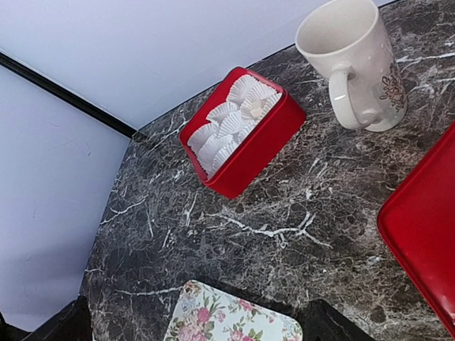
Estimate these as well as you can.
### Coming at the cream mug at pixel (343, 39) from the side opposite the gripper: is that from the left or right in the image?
right

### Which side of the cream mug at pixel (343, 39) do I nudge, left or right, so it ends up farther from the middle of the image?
left

